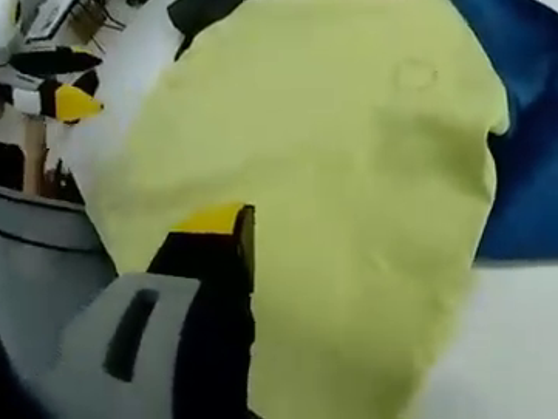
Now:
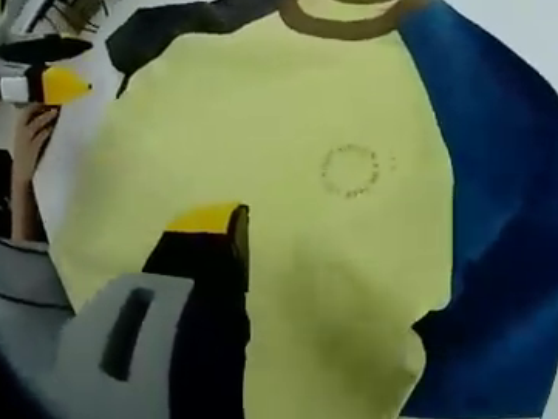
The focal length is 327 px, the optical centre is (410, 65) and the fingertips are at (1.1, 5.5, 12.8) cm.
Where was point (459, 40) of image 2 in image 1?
out of view
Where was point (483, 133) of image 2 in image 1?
[515, 47]
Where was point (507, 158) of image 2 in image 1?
[535, 60]
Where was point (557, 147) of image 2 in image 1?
out of view
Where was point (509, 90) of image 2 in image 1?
[529, 20]
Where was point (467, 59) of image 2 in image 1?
[499, 4]
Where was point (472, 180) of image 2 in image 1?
[512, 74]
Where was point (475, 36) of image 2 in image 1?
out of view
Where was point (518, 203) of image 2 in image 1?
[547, 84]
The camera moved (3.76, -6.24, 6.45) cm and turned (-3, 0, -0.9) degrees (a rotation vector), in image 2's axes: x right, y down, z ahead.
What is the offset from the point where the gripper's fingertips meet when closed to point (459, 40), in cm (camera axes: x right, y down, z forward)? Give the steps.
Match in image 1: out of view, so can't triangulate
Depth by eye ≈ 21.2 cm
Right of the camera = (x − centre x) × depth / focal length = (459 − 410) × 21.2 / 327 = 3.2 cm
Down from the camera = (y − centre y) × depth / focal length = (40 − 65) × 21.2 / 327 = -1.6 cm
Offset = (right, down, depth) − fingertips = (3.2, -1.6, 21.2) − (1.1, 5.5, 12.8) = (2.1, -7.1, 8.4) cm
Is that point where the fingertips would close? no
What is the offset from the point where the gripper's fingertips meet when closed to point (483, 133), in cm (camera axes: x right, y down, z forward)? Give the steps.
Match in image 1: (515, 47)
Lens distortion: small
With the camera's turn undone = (515, 47) rotated by (3, 0, 0.9) degrees = (516, 31)
Parallax in y = 31 − 133 = -102 px
Pixels from centre = 31 − 65 = -34 px
Depth = (focal length × move down − pixels from centre × move ahead) / parallax = (327 × (-6.24) − (-34) × 6.45) / (-102) = (-2040.48 − (-219.3)) / (-102) = -1821.18 / (-102) = 17.9 cm
Right of the camera ≈ 4.1 cm
Down from the camera ≈ 3.8 cm
Offset = (right, down, depth) − fingertips = (4.1, 3.8, 17.9) − (1.1, 5.5, 12.8) = (3.0, -1.7, 5.1) cm
Is that point where the fingertips would close? no
